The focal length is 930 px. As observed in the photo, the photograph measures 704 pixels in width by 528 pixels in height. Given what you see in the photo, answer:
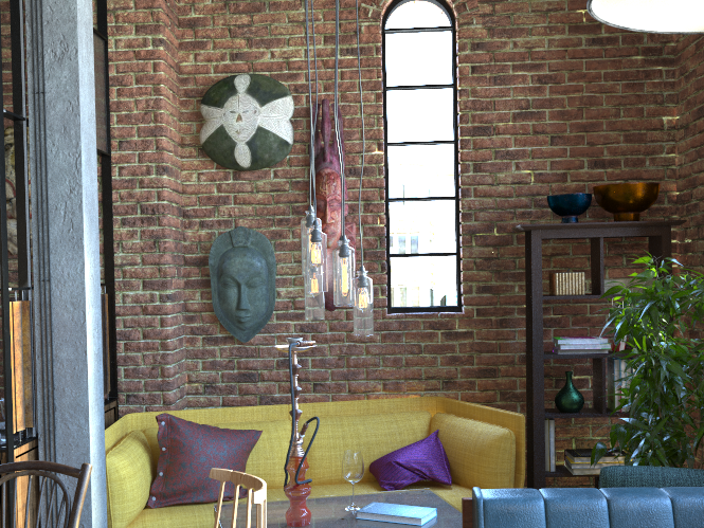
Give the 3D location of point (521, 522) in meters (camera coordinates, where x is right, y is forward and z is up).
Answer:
(0.46, 2.53, -0.70)

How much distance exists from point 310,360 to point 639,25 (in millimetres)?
3678

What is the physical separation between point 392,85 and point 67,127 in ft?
7.02

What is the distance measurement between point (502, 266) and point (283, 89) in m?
1.52

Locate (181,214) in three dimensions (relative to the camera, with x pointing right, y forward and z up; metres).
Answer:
(-0.94, 5.11, 0.27)

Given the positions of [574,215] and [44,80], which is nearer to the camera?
[44,80]

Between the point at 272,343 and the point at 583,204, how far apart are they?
1803 mm

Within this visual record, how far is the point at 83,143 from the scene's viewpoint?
366 cm

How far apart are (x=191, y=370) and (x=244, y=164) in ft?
3.86

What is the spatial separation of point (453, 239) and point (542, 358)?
880 mm

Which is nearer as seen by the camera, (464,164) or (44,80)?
(44,80)

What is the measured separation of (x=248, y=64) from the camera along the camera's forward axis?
5.14 m

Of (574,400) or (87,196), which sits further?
(574,400)

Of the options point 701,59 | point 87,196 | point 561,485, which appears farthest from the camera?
point 561,485

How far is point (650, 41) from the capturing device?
507 centimetres

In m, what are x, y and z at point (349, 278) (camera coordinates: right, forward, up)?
(-0.01, 3.48, -0.06)

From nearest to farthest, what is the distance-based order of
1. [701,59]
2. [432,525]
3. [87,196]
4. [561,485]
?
[432,525] → [87,196] → [701,59] → [561,485]

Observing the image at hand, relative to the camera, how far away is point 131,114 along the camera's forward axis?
4.80 meters

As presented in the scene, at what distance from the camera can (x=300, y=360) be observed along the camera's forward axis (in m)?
5.12

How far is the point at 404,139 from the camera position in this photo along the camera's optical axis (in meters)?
5.24

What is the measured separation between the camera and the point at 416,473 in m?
4.52

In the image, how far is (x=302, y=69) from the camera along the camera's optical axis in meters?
5.13

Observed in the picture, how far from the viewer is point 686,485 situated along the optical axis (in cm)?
348
